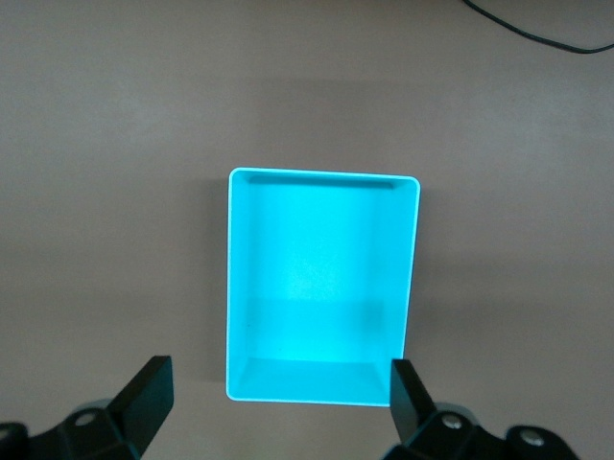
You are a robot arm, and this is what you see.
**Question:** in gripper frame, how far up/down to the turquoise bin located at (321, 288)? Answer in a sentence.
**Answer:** You'd move 0.070 m down.

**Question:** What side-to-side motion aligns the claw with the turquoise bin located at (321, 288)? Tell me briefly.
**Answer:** From here, 0.033 m to the right.

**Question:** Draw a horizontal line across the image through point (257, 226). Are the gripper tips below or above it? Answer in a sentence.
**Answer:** In the image, the gripper tips are below point (257, 226).

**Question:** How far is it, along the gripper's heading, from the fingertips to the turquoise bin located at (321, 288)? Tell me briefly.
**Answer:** 0.381 m from the fingertips.

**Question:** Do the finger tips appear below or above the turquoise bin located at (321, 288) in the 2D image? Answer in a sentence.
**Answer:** The finger tips appear below the turquoise bin located at (321, 288) in the 2D image.

